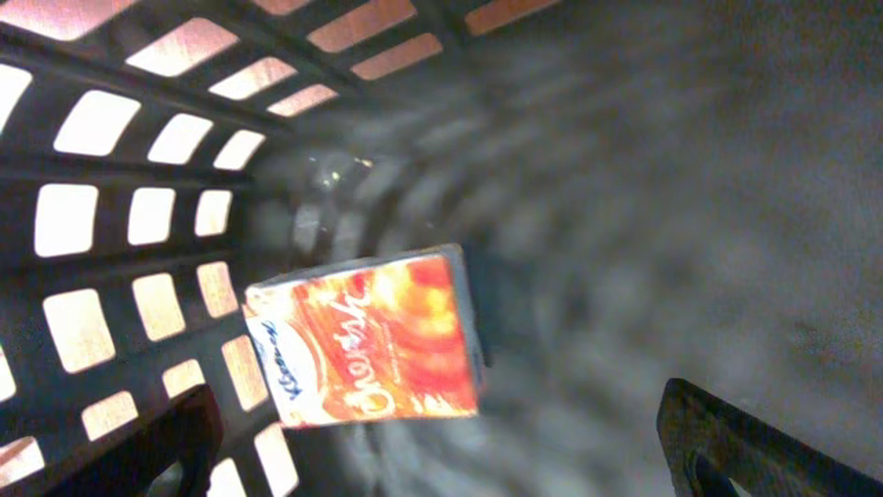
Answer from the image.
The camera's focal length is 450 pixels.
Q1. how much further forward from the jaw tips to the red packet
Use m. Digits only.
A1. 0.045

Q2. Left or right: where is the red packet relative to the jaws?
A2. left

